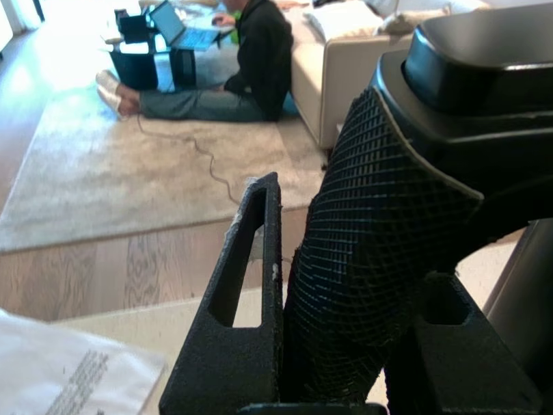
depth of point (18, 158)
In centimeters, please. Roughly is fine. Looks like 253 centimeters.
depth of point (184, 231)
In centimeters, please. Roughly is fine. Looks like 199 centimeters.
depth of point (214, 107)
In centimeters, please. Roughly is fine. Looks like 270 centimeters.
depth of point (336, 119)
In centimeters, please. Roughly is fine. Looks like 205 centimeters.
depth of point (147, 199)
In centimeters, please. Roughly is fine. Looks like 218 centimeters.
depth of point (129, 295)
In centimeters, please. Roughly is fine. Looks like 171 centimeters.
